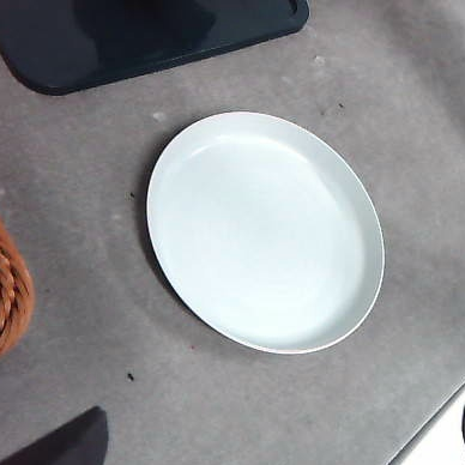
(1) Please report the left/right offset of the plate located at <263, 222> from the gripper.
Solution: Left by 1.9 cm.
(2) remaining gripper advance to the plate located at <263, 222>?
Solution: 29.4 cm.
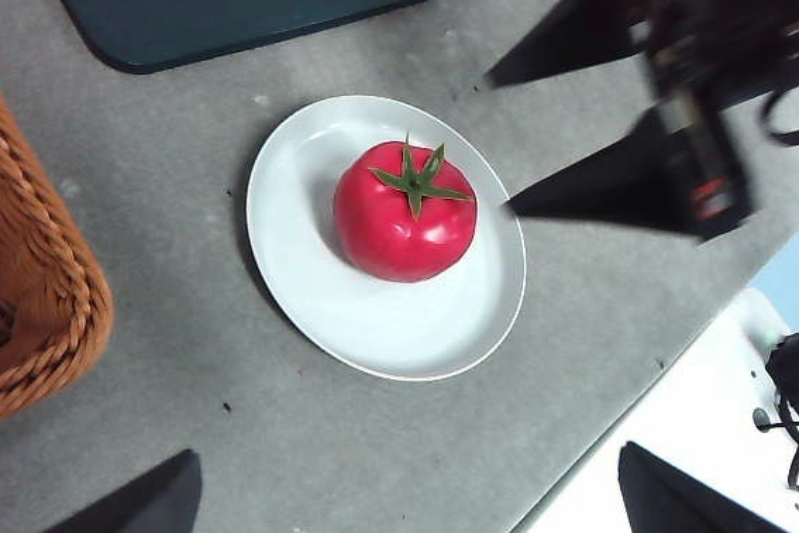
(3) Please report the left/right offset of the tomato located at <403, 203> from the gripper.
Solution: Left by 0.6 cm.
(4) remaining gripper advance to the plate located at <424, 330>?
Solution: 26.2 cm.
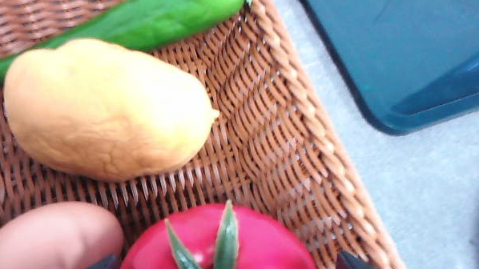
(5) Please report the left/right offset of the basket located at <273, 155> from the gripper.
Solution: Right by 2.3 cm.
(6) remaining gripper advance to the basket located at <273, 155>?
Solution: 8.5 cm.
